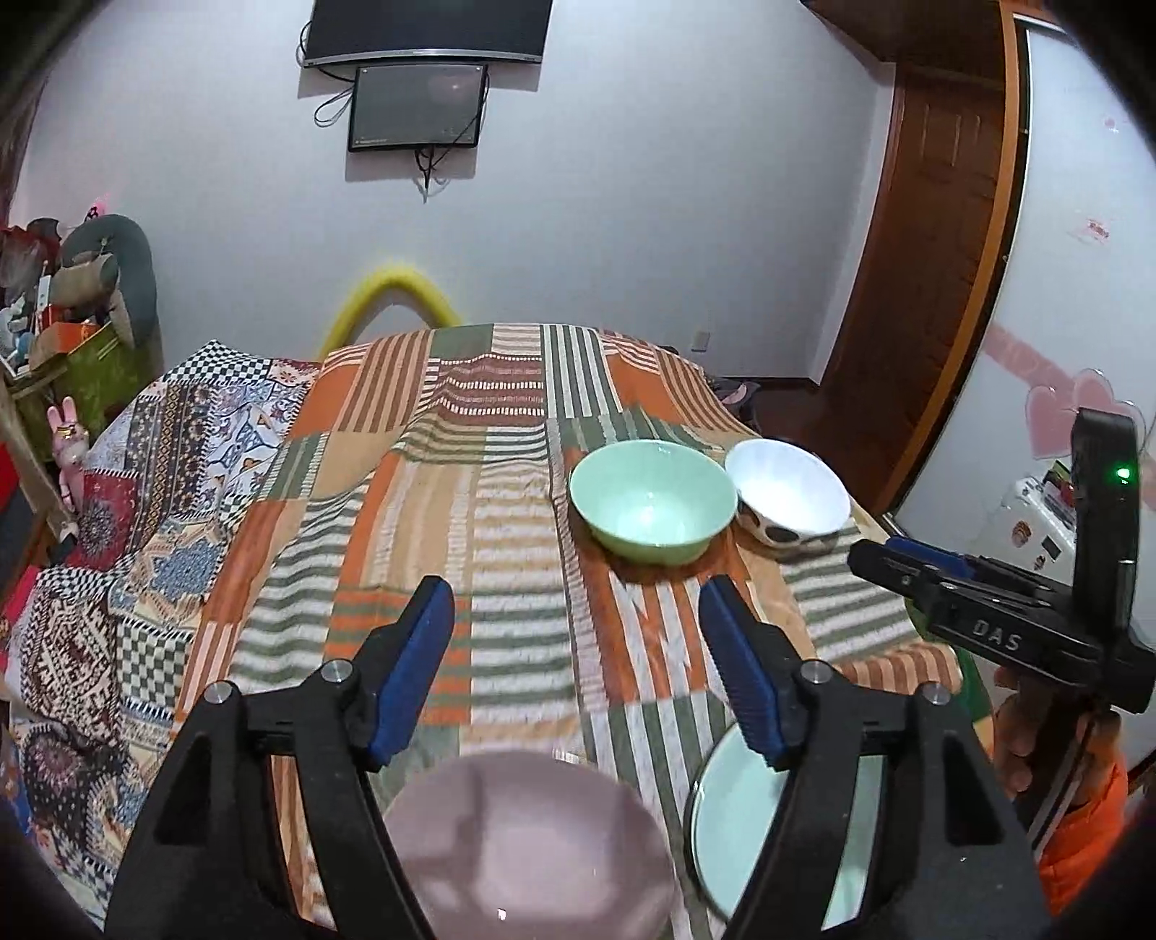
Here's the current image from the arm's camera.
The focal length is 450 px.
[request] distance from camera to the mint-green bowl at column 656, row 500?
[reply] It's about 41.9 cm away.
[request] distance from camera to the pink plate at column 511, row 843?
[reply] It's about 19.6 cm away.
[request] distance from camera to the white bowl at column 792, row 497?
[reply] It's about 45.2 cm away.
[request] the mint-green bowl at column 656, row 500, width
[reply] I'd put it at 13.9 cm.
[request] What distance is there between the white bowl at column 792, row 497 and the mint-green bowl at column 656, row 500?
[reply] Around 16.6 cm.
